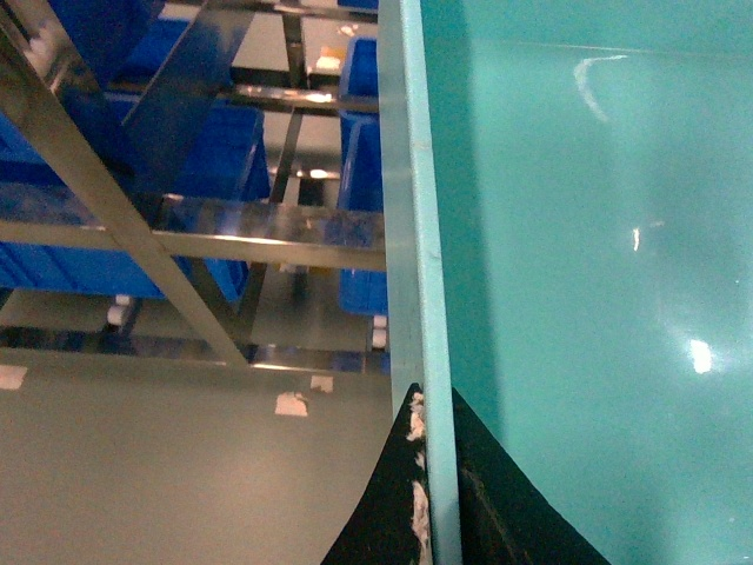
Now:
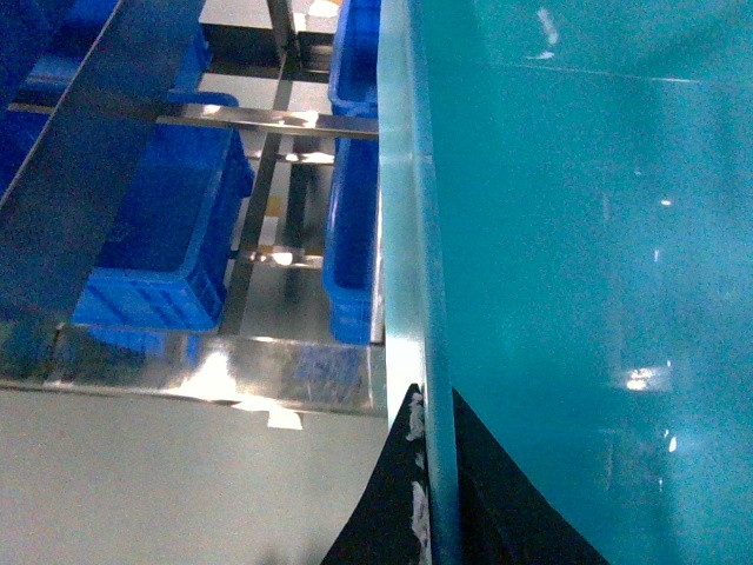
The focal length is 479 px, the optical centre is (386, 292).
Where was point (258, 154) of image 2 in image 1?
[274, 171]
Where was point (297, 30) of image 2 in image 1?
[308, 72]
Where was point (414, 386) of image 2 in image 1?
on the gripper
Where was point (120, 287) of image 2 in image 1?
hidden
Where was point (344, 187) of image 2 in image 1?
[355, 181]
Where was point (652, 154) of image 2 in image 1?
hidden
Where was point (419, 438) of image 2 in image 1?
on the gripper
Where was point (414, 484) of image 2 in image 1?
on the gripper
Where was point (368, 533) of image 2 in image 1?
on the gripper
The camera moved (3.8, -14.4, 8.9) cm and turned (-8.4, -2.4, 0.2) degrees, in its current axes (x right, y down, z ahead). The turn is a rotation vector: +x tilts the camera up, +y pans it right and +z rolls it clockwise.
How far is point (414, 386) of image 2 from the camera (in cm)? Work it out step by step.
Match in image 1: it moves with the camera, so can't triangulate
Depth ≈ 8.8 cm
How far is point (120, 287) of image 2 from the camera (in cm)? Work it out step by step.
Match in image 1: hidden, so can't triangulate
Depth ≈ 57.6 cm
